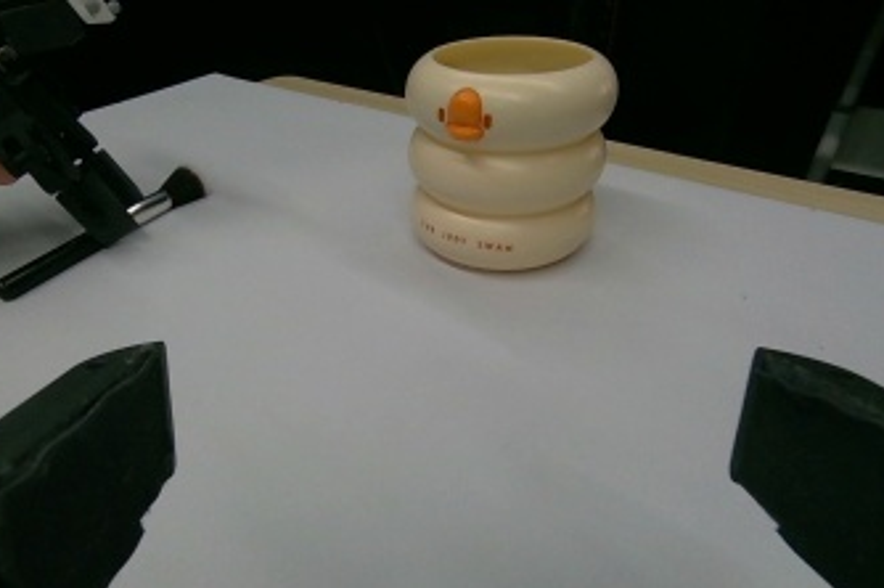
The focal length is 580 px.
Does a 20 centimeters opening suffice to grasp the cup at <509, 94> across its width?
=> yes
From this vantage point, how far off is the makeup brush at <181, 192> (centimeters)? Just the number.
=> 39.1
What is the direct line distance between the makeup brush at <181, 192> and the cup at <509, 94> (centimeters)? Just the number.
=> 24.2
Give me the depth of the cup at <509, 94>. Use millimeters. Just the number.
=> 247
